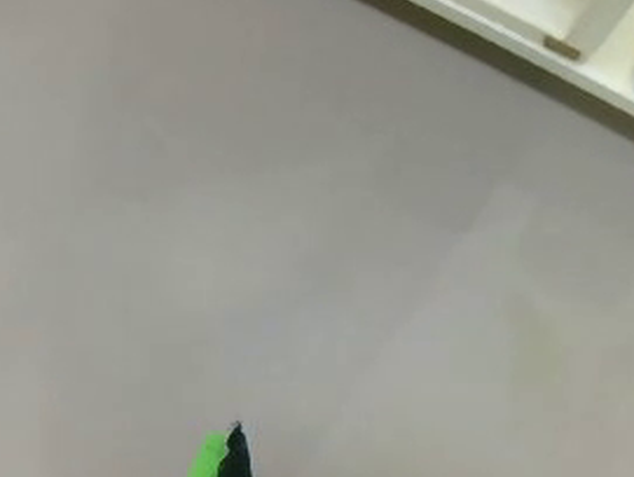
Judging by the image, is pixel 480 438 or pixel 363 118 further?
pixel 363 118

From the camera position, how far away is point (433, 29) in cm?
49.3

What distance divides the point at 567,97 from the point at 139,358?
0.290m

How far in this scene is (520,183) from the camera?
0.475 m

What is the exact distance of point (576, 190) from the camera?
18.68 inches

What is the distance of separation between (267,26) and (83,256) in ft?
0.562

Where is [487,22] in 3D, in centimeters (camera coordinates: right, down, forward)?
(9.0, -11.7, 44.0)

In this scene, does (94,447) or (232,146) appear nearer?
(94,447)

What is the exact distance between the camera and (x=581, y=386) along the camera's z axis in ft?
1.482

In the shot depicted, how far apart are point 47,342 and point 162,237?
3.45 inches

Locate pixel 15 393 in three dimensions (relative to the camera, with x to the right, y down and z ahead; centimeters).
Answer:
(-17.0, 8.6, 45.0)

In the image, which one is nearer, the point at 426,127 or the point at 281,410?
the point at 281,410

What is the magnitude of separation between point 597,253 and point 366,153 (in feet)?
0.477

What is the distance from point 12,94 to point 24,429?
0.194 metres

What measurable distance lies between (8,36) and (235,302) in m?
0.219

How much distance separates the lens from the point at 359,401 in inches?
17.74

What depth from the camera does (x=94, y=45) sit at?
492mm

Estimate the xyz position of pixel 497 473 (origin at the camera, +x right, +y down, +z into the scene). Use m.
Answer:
(0.096, 0.129, 0.443)

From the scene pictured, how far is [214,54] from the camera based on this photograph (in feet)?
1.608

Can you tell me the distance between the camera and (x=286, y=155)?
47.8cm

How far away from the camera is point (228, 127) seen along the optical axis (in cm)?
48.1
